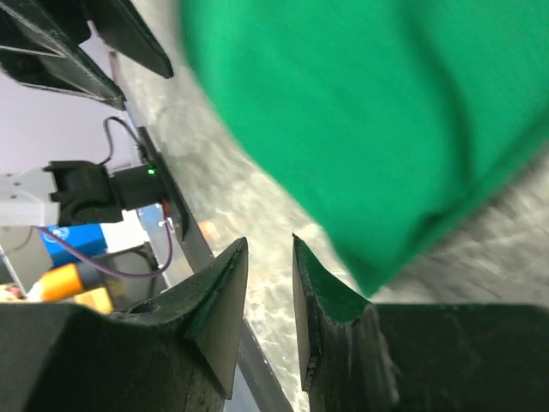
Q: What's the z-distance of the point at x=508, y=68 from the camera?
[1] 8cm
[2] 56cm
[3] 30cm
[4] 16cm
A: 1
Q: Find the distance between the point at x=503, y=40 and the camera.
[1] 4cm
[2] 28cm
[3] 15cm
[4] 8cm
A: 4
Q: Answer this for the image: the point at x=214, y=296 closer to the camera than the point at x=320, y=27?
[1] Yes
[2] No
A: 1
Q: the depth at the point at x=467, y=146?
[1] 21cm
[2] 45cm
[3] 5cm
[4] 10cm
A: 4
